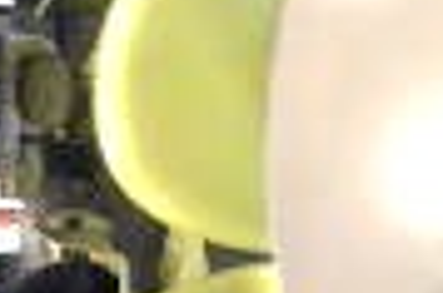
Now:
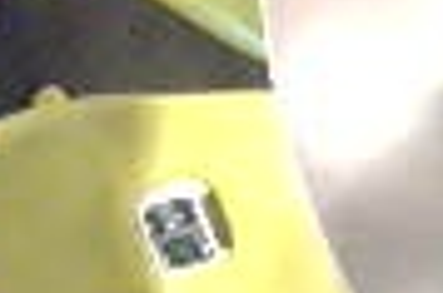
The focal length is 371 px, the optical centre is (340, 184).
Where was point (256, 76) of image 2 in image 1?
hidden
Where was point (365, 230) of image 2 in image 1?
out of view
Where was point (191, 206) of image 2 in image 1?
out of view
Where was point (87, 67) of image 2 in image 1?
hidden
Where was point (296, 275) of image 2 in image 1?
out of view
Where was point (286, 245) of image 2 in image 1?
out of view
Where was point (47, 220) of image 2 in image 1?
out of view
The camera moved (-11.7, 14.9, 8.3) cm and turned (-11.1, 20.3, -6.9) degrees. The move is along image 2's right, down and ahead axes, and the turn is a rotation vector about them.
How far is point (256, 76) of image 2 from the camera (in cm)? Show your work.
In image 1: hidden, so can't triangulate
Depth by eye ≈ 112.5 cm
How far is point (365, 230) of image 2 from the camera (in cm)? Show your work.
In image 1: out of view, so can't triangulate
Depth by eye ≈ 20.1 cm
